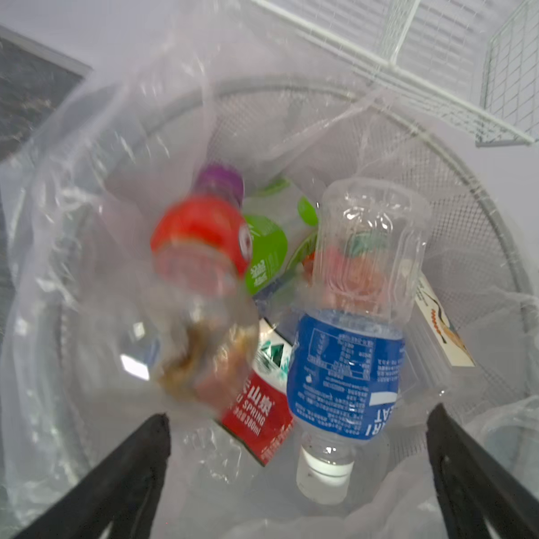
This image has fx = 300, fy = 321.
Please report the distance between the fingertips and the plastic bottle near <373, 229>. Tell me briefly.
roughly 0.108 meters

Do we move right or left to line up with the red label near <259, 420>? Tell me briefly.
Looks like left.

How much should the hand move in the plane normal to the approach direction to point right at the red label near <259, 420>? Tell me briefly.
Move the gripper 0.023 meters left and 0.083 meters down.

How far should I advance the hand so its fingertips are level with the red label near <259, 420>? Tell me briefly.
Estimated 0.067 meters.

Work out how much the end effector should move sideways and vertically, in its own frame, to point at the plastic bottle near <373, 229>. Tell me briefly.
Go 0.044 meters right and 0.026 meters up.

